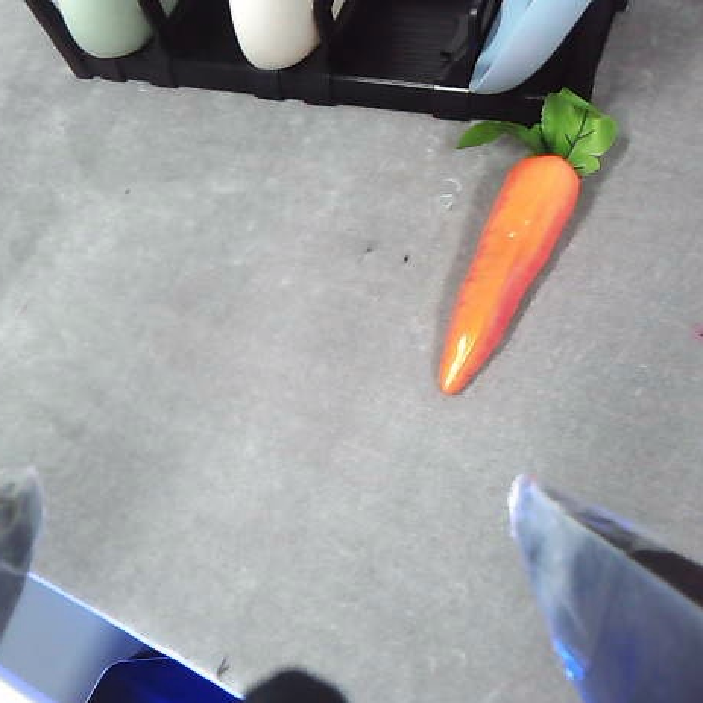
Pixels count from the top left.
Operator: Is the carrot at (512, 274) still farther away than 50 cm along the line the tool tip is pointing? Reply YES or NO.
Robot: NO
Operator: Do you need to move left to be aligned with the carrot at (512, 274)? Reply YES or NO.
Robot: NO
